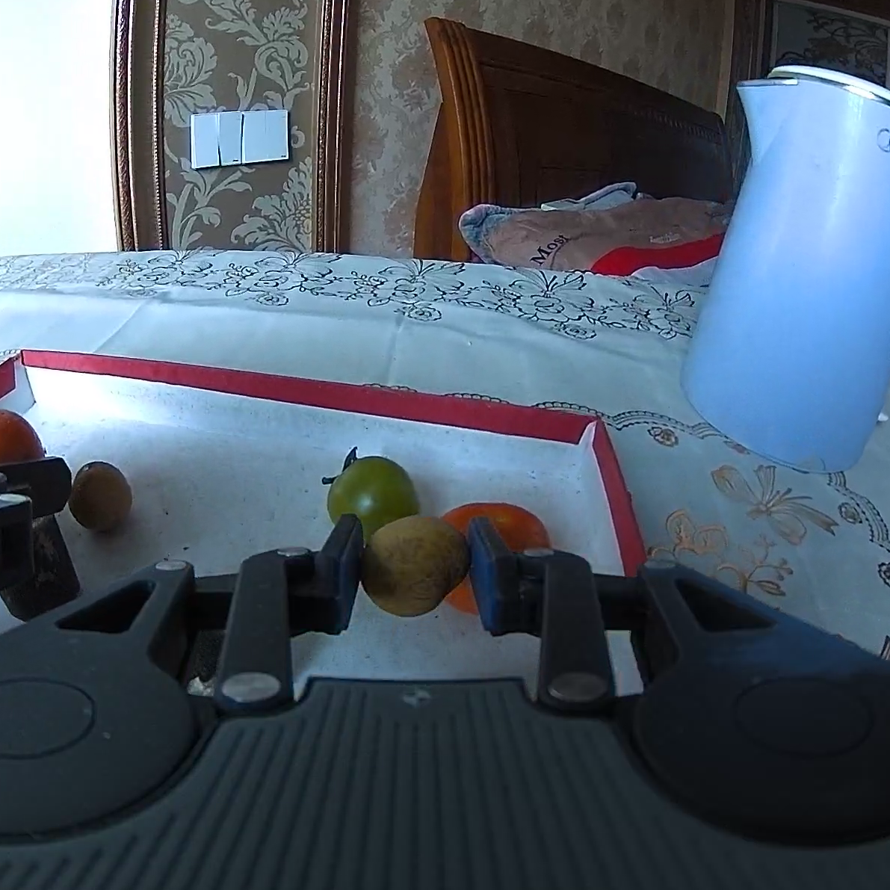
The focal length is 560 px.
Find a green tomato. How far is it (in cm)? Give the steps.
Location: (374, 496)
Endpoints: (327, 510), (405, 470)
Span in pixels = √((405 - 327)² + (510 - 470)²) = 88 px
Actual span ≈ 3.3 cm
Distance from the camera = focal length · actual span / span in pixels = 560 · 3.3 / 88 = 21.0 cm
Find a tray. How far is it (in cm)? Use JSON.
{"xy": [312, 384], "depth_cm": 25.7}
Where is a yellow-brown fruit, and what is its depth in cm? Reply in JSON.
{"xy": [413, 566], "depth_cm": 12.3}
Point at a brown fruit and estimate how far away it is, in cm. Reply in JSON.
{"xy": [101, 496], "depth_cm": 19.5}
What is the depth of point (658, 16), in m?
1.510
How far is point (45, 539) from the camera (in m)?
0.151
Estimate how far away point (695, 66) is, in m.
1.802
